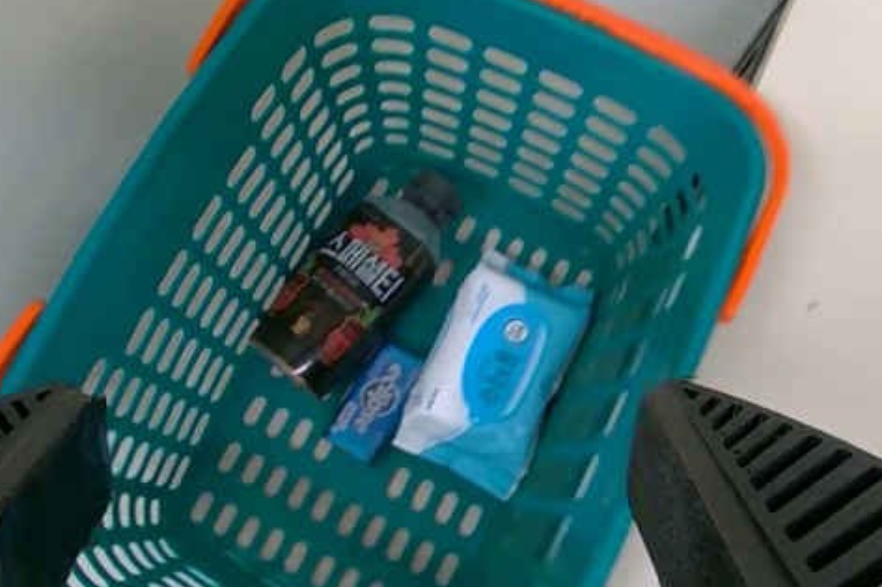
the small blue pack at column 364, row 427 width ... 3.6 centimeters
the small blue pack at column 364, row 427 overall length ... 7.5 centimeters
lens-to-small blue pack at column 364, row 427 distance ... 47.3 centimeters
